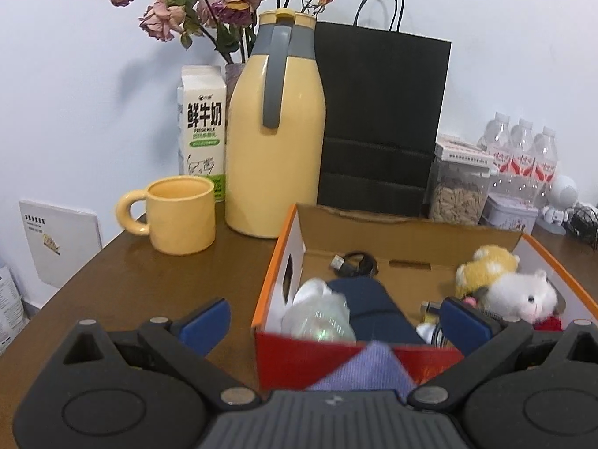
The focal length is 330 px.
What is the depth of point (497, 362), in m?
0.070
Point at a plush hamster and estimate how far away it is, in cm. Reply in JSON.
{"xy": [518, 293], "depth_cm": 28.8}
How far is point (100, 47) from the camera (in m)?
0.572
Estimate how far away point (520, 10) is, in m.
0.518
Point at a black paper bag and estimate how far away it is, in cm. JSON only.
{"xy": [380, 122], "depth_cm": 53.3}
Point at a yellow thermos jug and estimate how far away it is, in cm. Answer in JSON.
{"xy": [275, 144], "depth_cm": 40.4}
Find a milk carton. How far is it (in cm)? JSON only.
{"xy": [203, 131], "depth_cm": 48.8}
